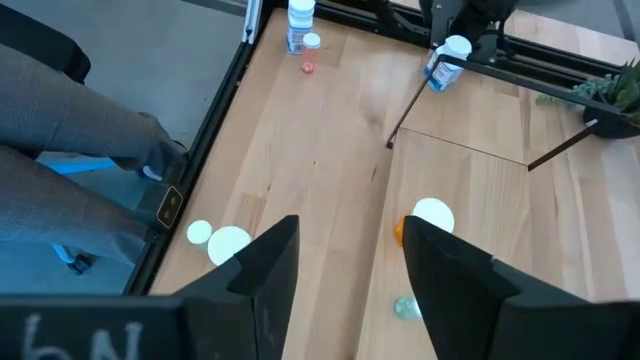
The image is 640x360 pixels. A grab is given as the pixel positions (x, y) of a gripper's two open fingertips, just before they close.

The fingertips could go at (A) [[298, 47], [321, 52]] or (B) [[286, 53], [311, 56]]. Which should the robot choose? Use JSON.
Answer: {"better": "A", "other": "finger_hits_object"}

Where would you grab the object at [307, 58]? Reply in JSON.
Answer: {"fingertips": [[295, 52], [323, 55]]}

